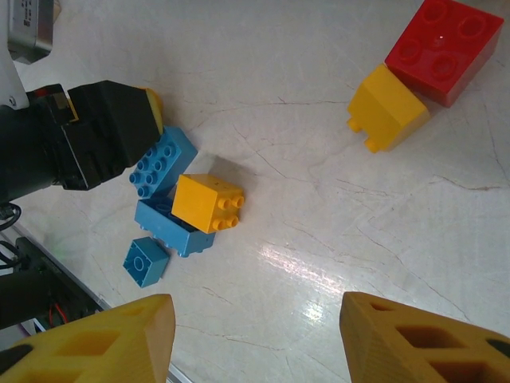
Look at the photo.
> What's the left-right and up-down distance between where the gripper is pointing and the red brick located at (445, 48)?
80 millimeters to the right and 69 millimeters up
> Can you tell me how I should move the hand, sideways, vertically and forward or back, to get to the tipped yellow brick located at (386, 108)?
64 millimeters to the right, 42 millimeters up and 86 millimeters forward
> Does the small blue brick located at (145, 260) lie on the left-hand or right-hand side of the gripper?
Left
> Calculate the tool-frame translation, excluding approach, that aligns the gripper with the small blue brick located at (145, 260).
96 millimeters to the left and 104 millimeters down
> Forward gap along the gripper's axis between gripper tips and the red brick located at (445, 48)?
76 millimeters
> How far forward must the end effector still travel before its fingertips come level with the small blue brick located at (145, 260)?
154 millimeters
